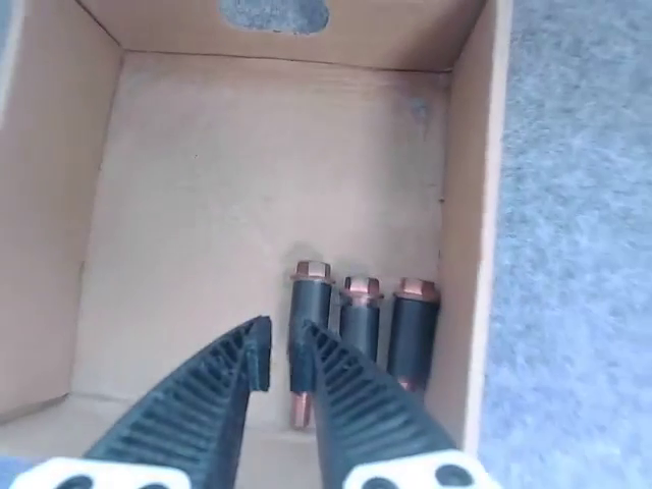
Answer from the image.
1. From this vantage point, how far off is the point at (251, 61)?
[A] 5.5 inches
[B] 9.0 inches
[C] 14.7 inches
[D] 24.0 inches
[B] 9.0 inches
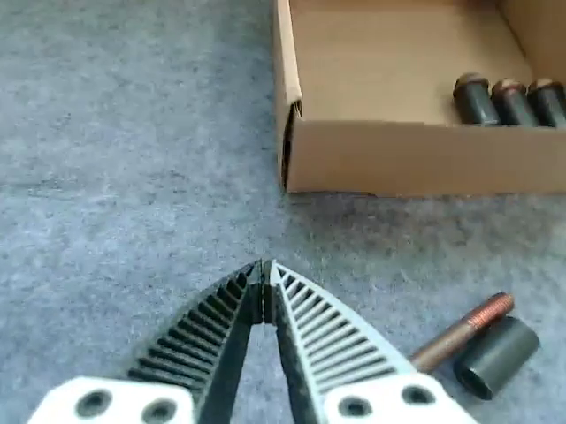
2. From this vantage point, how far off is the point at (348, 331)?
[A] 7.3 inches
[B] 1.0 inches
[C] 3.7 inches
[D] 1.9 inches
[C] 3.7 inches
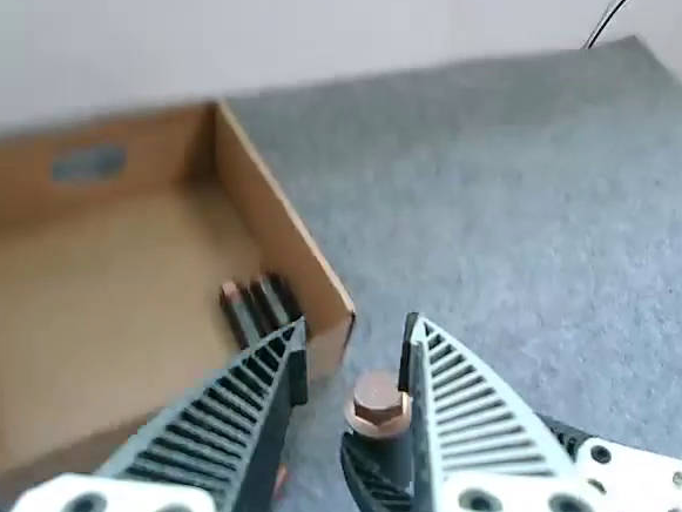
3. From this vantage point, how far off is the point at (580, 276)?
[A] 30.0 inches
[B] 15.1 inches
[B] 15.1 inches
